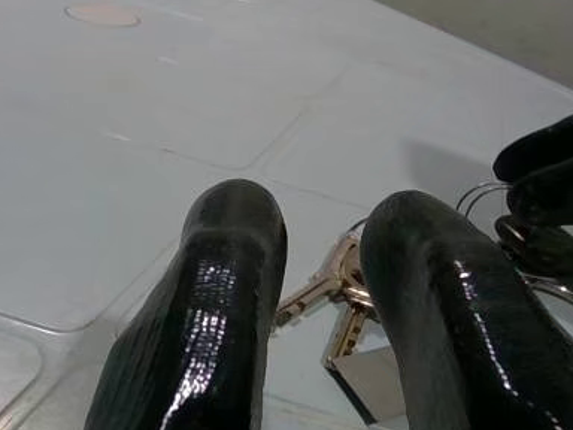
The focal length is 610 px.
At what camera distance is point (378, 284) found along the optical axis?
3.85 inches

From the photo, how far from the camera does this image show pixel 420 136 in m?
0.356

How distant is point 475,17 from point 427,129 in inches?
21.42

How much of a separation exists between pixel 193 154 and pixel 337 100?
141mm

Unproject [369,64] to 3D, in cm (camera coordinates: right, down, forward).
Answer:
(6.6, -11.8, 46.6)

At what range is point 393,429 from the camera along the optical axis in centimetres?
16.3

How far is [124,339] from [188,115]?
0.243 m

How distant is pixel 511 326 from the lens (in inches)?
2.59

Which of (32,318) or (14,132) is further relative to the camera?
(14,132)

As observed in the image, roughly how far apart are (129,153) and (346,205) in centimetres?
9.6

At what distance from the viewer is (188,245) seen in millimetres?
77

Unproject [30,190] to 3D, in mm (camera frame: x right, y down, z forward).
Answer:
(-91, -9, 213)

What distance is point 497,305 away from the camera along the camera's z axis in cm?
6.8

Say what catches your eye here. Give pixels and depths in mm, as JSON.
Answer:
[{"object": "keys", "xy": [337, 290], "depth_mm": 203}]

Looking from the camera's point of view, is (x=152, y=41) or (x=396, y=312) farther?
(x=152, y=41)

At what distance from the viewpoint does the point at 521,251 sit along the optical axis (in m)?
0.243

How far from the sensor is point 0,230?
19.1 centimetres

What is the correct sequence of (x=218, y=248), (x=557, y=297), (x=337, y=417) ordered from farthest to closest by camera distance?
(x=557, y=297) > (x=337, y=417) > (x=218, y=248)
